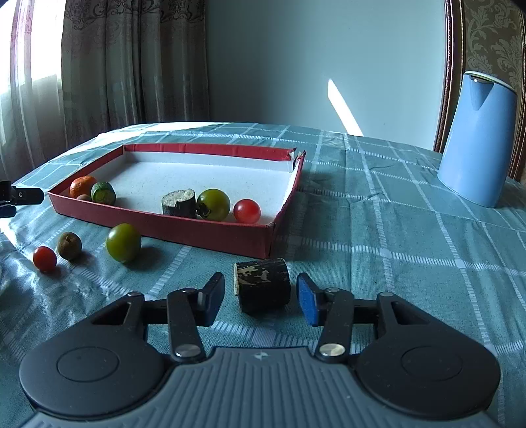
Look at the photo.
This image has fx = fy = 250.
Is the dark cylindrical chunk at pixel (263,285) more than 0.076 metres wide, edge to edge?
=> no
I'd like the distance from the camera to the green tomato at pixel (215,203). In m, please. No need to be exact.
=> Close to 0.23 metres.
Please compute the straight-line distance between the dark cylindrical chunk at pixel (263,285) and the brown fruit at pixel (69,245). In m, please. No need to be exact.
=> I'd say 0.19 metres.
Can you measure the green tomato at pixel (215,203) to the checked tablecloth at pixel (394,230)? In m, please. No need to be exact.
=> Estimated: 0.19 metres.
